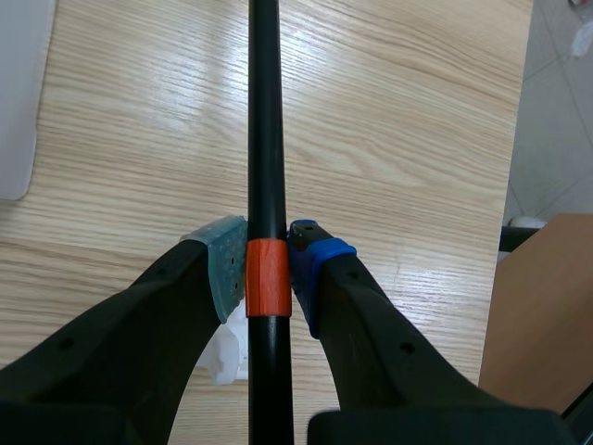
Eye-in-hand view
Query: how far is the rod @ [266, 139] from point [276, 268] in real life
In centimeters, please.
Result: 4.2 centimetres
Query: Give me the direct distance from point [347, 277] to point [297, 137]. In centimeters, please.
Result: 17.8 centimetres
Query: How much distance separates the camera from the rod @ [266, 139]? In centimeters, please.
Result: 11.9 centimetres
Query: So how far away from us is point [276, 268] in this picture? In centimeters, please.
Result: 10.9 centimetres
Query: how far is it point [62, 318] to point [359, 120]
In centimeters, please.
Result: 22.8 centimetres
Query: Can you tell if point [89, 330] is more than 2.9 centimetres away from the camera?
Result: yes
